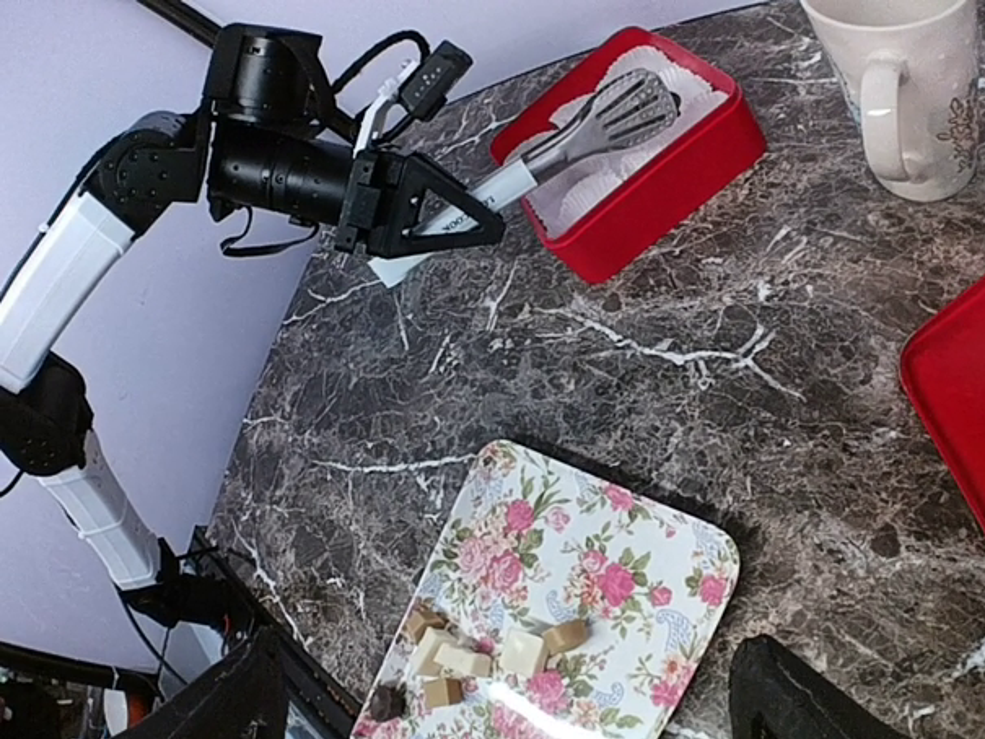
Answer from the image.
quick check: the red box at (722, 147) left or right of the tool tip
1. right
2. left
1. right
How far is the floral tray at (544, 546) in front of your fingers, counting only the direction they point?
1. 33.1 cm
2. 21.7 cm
2. 21.7 cm
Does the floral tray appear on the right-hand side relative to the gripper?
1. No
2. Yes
2. Yes
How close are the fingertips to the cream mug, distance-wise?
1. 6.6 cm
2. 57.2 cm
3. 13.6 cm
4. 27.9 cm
4. 27.9 cm
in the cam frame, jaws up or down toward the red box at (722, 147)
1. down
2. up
2. up
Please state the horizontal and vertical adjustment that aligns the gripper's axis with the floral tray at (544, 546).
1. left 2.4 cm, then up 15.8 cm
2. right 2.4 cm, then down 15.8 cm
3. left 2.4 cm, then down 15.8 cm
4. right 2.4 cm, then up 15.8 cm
2. right 2.4 cm, then down 15.8 cm
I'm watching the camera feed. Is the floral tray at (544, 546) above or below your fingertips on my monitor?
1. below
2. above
2. above
